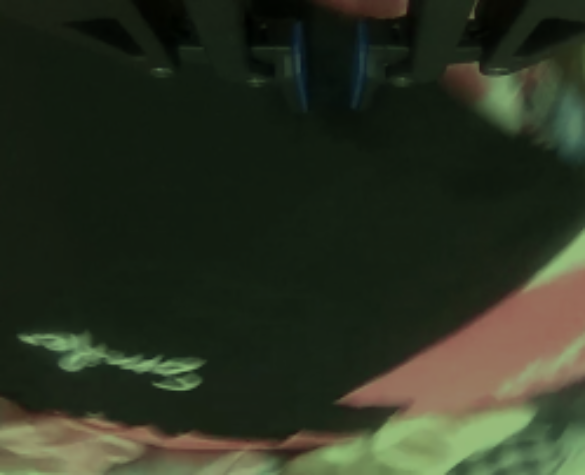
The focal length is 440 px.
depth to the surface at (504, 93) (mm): 178
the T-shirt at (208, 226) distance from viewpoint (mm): 226
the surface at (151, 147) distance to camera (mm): 181
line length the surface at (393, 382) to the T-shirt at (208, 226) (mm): 298
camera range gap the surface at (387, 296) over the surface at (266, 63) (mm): 196
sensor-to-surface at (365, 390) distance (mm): 443
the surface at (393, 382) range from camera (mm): 431
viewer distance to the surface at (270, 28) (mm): 84
